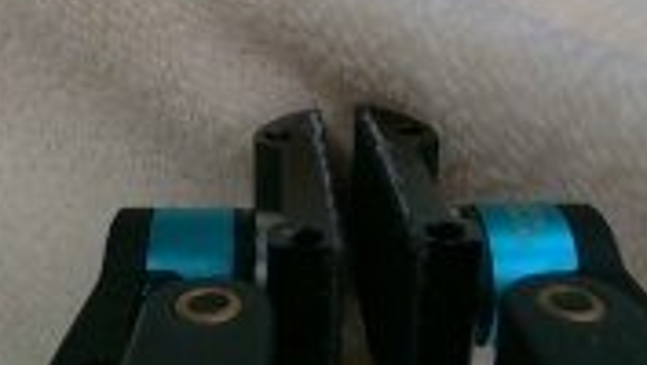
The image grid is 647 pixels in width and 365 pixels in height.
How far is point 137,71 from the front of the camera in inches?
5.39

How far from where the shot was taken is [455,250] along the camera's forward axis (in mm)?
79

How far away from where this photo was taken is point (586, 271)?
8.3cm

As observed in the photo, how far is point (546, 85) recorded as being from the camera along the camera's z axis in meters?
0.118

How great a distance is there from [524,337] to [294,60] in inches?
2.91

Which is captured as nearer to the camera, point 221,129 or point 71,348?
point 71,348

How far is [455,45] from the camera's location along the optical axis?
119 millimetres

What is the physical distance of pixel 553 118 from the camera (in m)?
0.119

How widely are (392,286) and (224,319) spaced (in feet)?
0.082

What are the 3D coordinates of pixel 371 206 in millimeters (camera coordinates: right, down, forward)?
(5, 3, 96)

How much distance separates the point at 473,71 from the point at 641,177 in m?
0.029

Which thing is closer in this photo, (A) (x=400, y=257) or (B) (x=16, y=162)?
(A) (x=400, y=257)

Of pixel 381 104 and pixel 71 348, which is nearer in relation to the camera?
pixel 71 348

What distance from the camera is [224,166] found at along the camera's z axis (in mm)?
137

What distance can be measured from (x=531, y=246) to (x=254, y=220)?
0.030 metres

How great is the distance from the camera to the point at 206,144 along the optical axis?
5.42 inches

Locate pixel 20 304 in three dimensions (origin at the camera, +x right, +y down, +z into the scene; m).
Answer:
(-0.047, 0.019, 0.121)

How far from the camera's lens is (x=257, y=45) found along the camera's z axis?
13.2cm

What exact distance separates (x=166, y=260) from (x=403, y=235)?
2.5 cm

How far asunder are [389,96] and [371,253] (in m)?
0.037

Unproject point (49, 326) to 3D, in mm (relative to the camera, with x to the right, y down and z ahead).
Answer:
(-42, 22, 120)
